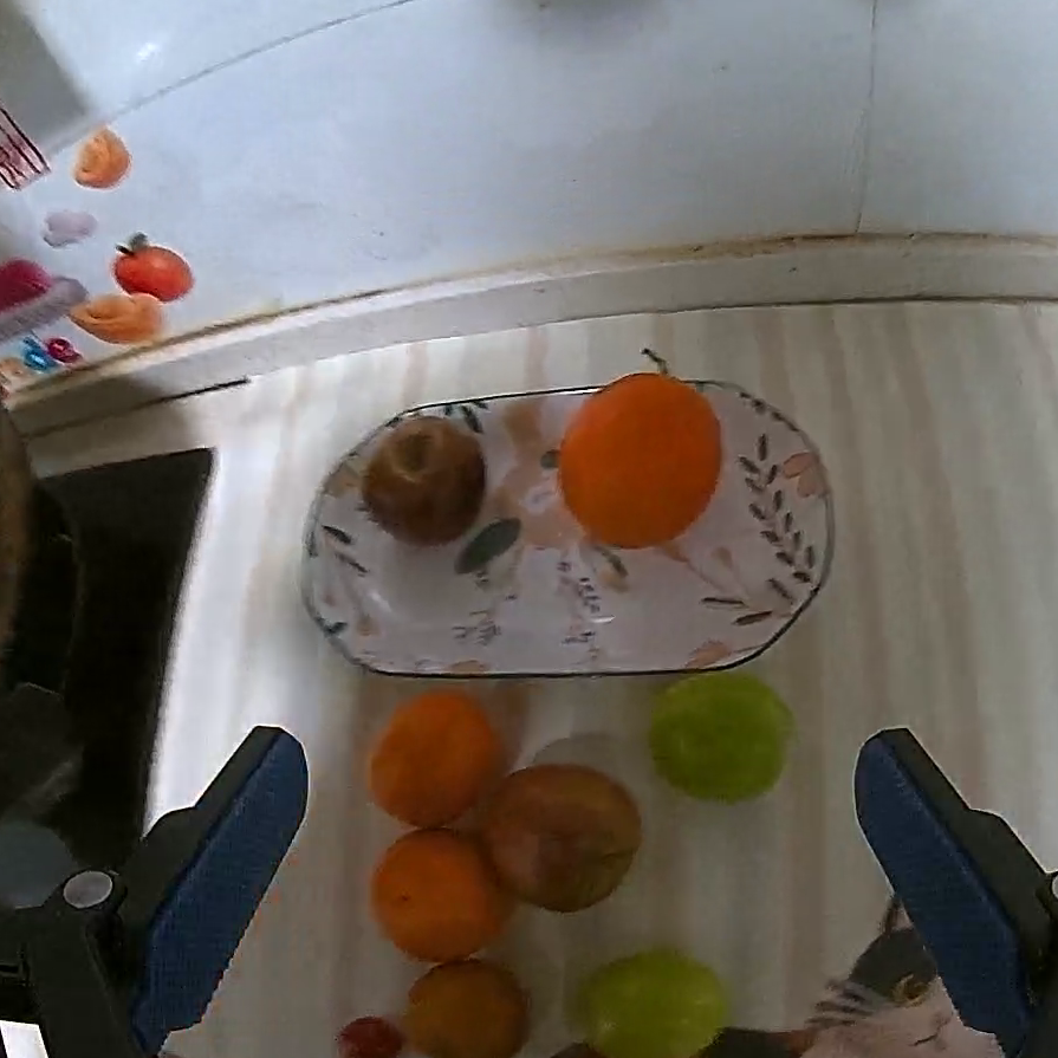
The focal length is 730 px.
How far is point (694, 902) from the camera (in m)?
0.31
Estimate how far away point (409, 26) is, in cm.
27.3
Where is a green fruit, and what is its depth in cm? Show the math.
Pixel: (716, 731)
Edge pixels: (650, 737), (789, 737)
Size in pixels = 789 - 650 = 139 px
Actual size ≈ 5.9 cm
Depth = focal length × actual size / size in pixels = 730 × 5.9 / 139 = 31.0 cm
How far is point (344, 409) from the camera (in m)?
0.47
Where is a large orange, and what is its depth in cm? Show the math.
Pixel: (638, 463)
Edge pixels: (640, 374), (640, 547)
Size in pixels = 547 - 374 = 173 px
Actual size ≈ 8.0 cm
Depth = focal length × actual size / size in pixels = 730 × 8.0 / 173 = 33.8 cm
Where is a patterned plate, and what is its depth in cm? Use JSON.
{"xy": [520, 597], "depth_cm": 37.8}
